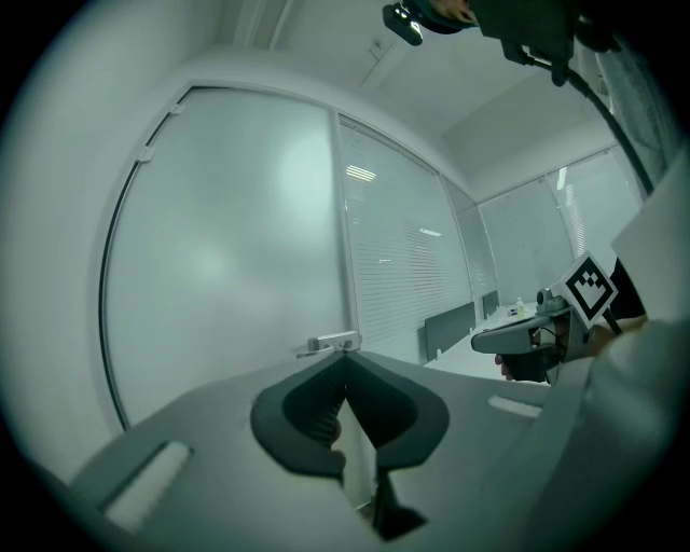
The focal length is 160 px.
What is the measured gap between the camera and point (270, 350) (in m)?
0.445

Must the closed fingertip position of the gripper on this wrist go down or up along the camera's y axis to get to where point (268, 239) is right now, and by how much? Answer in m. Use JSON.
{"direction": "up", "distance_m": 0.161}

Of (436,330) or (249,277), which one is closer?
(249,277)

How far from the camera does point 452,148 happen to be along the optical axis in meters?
2.009

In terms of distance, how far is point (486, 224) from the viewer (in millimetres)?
1878

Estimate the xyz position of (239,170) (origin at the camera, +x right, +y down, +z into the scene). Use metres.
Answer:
(-0.393, -0.378, 0.485)

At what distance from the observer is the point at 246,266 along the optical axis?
0.458m

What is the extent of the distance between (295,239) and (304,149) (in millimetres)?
474

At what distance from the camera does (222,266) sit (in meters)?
0.422

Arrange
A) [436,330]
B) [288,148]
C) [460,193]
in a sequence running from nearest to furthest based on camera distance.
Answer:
[288,148], [436,330], [460,193]

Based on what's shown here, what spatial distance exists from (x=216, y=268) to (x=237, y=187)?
0.301m

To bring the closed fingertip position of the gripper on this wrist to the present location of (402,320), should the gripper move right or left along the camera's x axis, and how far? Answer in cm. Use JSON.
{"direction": "right", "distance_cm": 27.4}

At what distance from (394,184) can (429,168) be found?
771 mm

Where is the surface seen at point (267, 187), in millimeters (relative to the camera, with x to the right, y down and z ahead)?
(-289, -318, 534)

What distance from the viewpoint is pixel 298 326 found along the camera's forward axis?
506 millimetres

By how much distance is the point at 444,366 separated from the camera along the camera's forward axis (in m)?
0.664

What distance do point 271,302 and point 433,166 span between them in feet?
5.964

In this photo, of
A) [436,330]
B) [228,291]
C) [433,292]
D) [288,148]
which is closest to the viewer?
[228,291]

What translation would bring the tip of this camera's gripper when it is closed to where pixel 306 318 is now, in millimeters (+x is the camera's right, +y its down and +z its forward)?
(-137, 105, 416)

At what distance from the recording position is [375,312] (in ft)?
2.218

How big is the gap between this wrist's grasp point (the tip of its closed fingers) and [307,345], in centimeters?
46.0

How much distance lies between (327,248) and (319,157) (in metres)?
0.467

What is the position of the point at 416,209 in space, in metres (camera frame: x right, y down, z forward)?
(0.487, -0.423, 1.009)

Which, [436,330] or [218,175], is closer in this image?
[218,175]

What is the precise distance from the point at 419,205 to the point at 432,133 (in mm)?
1872

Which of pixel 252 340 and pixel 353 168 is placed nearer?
pixel 252 340

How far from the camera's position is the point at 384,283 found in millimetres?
734
